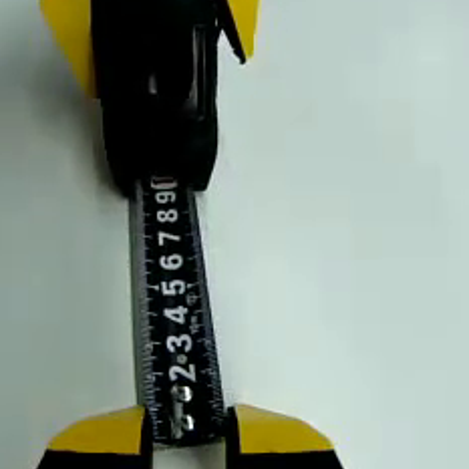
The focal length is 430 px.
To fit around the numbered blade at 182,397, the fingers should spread 23 mm.
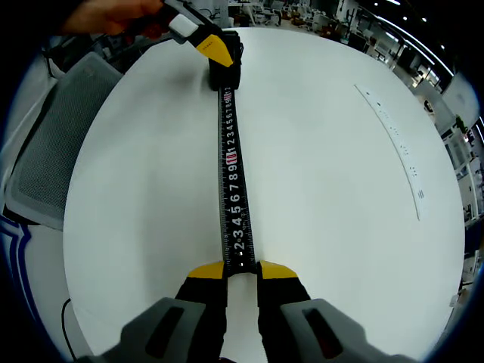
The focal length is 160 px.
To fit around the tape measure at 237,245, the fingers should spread 22 mm.
